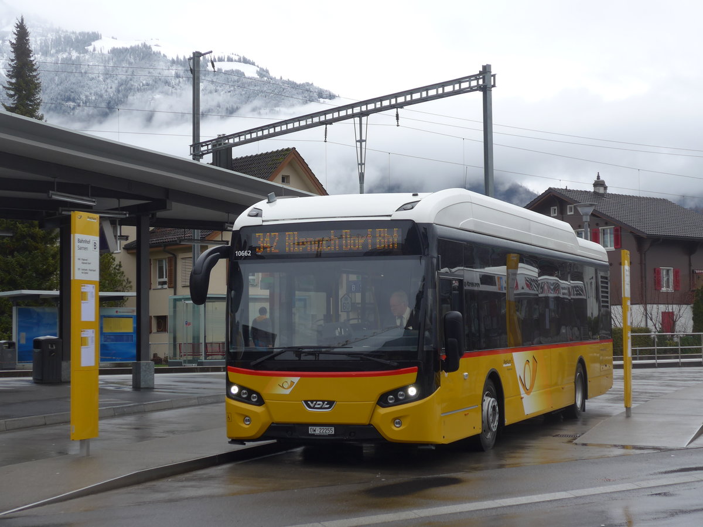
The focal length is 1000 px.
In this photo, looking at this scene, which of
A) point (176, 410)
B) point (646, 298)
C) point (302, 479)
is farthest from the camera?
point (646, 298)

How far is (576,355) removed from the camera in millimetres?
16172

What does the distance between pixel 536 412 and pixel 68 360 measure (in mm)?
13169

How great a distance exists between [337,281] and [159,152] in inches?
347

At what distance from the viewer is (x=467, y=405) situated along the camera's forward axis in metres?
11.3

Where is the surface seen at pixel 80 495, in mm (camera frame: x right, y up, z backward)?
(-2476, -2117, -9180)

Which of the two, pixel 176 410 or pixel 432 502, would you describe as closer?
pixel 432 502

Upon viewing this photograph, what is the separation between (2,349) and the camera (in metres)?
35.7

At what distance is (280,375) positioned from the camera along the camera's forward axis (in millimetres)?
10562

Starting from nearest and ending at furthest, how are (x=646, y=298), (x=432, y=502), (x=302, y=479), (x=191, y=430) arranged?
(x=432, y=502) → (x=302, y=479) → (x=191, y=430) → (x=646, y=298)

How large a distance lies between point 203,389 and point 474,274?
1172 cm

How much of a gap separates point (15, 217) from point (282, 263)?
1533 centimetres

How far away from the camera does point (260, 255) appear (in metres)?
11.1

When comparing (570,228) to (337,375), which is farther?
(570,228)

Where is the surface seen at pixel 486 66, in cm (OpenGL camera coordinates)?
(325, 475, -2419)

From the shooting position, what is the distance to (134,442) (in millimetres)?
13109

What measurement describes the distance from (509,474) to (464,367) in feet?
4.60

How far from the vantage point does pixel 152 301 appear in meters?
60.9

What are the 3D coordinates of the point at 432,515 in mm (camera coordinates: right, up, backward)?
(642, -2010, -8008)

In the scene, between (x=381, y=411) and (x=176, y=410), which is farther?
(x=176, y=410)

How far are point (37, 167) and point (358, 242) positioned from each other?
30.4 ft

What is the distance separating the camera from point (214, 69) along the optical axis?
1405 inches

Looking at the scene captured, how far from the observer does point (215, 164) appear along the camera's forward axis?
33.0 m
